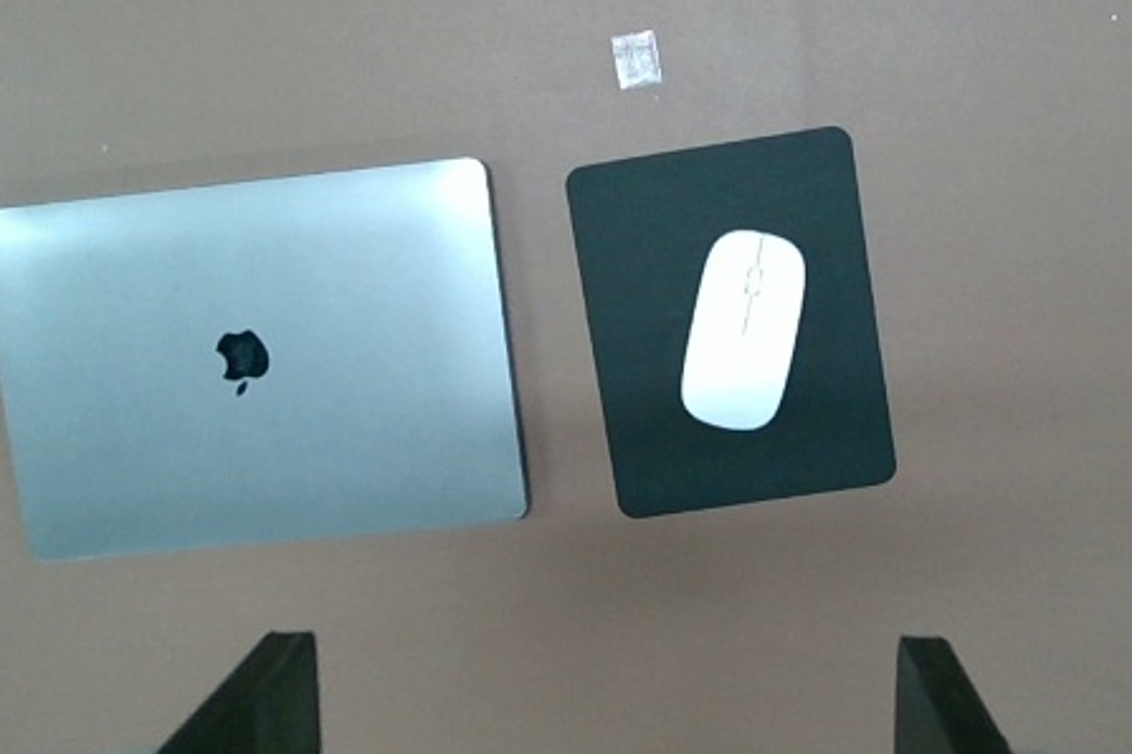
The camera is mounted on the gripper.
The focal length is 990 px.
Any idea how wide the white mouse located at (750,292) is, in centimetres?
About 6.0 cm

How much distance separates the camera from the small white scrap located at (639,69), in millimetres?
About 556 mm

